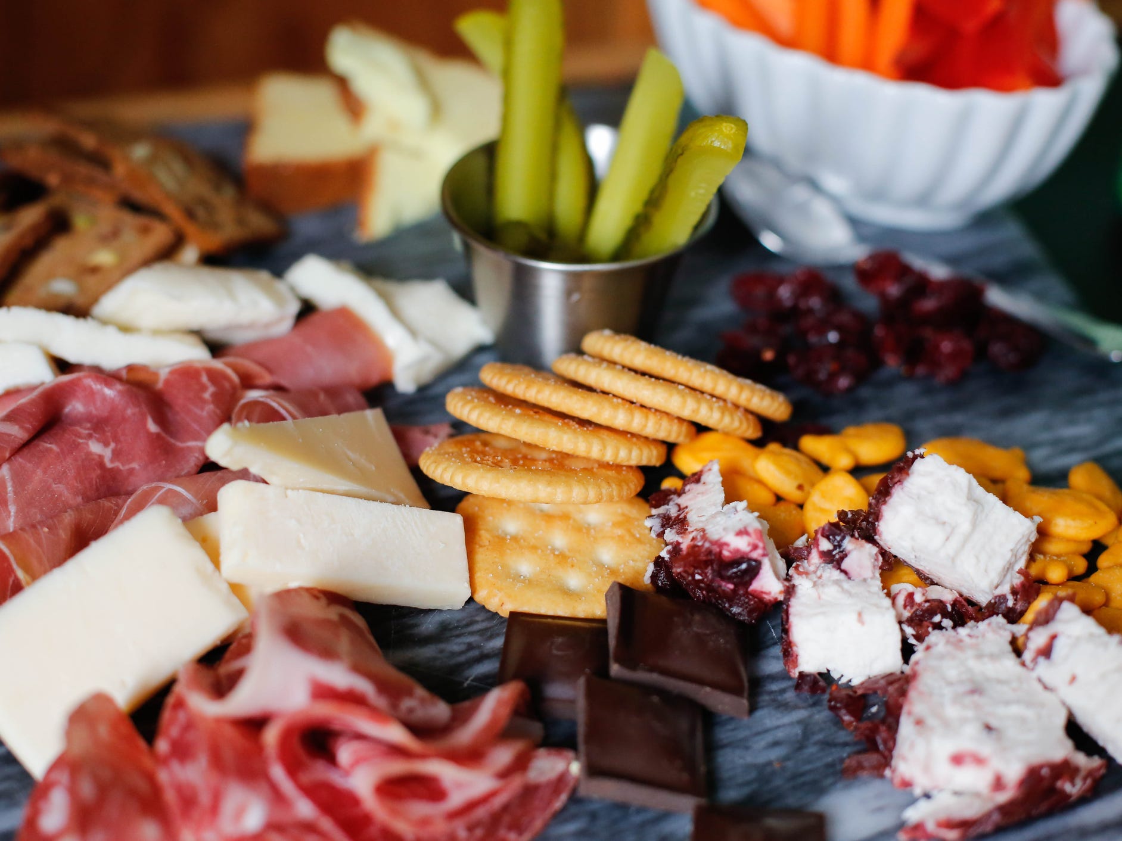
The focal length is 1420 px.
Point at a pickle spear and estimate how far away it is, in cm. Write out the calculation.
Location: (636, 155)
Edge pixels: (598, 260), (670, 61)
Apparent size = sqrt((670 - 598)**2 + (260 - 61)**2) = 212 px
Actual size ~ 5.0 cm
Depth = focal length * actual size / apparent size = 1420 * 5.0 / 212 = 33.5 cm
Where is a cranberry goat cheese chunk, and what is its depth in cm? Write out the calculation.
Location: (984, 722)
Edge pixels: (910, 664), (1085, 792)
Apparent size = sqrt((1085 - 910)**2 + (792 - 664)**2) = 217 px
Actual size ~ 4.0 cm
Depth = focal length * actual size / apparent size = 1420 * 4.0 / 217 = 26.2 cm
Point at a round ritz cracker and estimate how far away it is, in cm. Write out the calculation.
Location: (525, 472)
Edge pixels: (420, 458), (642, 486)
Apparent size = sqrt((642 - 420)**2 + (486 - 458)**2) = 224 px
Actual size ~ 4.7 cm
Depth = focal length * actual size / apparent size = 1420 * 4.7 / 224 = 29.8 cm
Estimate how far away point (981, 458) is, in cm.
32.2
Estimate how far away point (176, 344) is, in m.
0.33
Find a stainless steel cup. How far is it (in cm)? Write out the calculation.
Location: (546, 286)
Edge pixels: (444, 214), (653, 324)
Apparent size = sqrt((653 - 444)**2 + (324 - 214)**2) = 236 px
Actual size ~ 5.6 cm
Depth = focal length * actual size / apparent size = 1420 * 5.6 / 236 = 33.7 cm
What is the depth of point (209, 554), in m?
0.28
